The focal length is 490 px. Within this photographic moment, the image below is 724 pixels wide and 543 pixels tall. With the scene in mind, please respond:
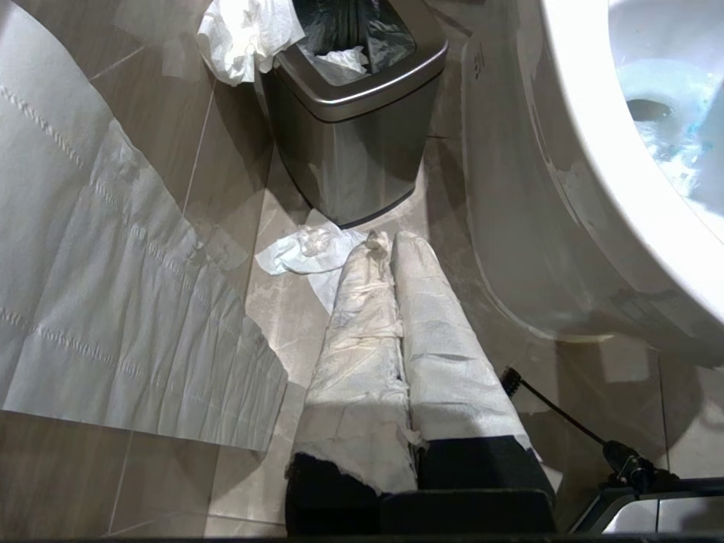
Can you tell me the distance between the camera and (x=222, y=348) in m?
0.33

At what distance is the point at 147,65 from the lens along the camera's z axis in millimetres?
370

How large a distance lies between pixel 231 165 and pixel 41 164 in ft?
1.61

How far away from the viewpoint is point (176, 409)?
255 millimetres

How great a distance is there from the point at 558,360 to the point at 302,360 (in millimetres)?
364

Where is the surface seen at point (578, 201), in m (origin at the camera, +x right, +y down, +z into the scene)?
(0.158, -0.051, 0.366)

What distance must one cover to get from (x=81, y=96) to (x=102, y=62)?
8.12 inches

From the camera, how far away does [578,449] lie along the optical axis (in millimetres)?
661

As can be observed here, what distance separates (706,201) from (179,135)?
52.4 centimetres

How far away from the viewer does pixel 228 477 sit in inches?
25.26

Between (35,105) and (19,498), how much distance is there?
24.6cm

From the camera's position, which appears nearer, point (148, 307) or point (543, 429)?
point (148, 307)

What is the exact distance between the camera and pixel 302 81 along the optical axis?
19.68 inches

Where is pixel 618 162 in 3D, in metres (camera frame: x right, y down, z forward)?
(0.167, -0.071, 0.326)

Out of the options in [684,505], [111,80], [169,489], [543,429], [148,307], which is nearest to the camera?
[148,307]

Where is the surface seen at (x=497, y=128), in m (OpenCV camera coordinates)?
(0.172, -0.183, 0.639)

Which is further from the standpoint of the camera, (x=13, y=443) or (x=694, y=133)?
(x=694, y=133)

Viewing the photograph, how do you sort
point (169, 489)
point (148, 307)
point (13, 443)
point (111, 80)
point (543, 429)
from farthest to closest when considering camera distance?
point (543, 429) > point (169, 489) > point (111, 80) > point (13, 443) > point (148, 307)

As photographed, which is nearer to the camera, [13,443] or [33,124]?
[33,124]

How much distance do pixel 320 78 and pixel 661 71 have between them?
1.160 feet

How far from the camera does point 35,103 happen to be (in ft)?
0.42

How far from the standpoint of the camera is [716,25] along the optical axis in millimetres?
495

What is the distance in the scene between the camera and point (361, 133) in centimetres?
54.8
